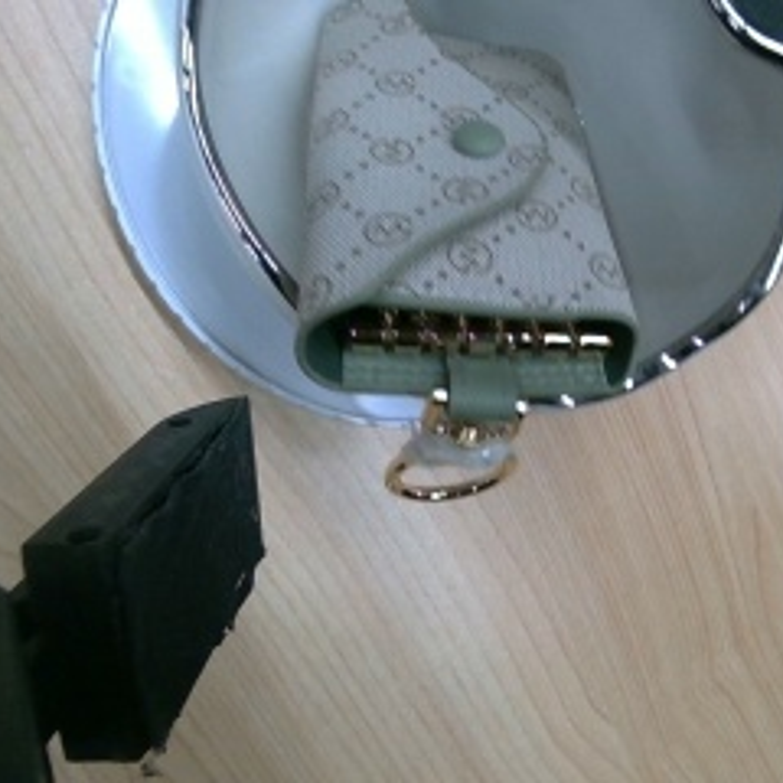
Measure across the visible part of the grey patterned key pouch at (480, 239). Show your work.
True size ≈ 5.8 cm
Opposite edges: (306, 229), (616, 248)
Size in pixels = √((616 - 306)² + (248 - 229)²) = 311 px
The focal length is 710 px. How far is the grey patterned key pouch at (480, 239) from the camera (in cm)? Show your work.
Depth = focal length · true size / size in pixels = 710 · 5.8 / 311 = 13.2 cm
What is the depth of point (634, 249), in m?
0.160
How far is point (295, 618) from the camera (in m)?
0.212
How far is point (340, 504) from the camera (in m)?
0.216
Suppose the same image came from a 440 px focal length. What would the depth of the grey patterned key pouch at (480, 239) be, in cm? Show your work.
Depth = focal length · true size / size in pixels = 440 · 5.8 / 311 = 8.2 cm
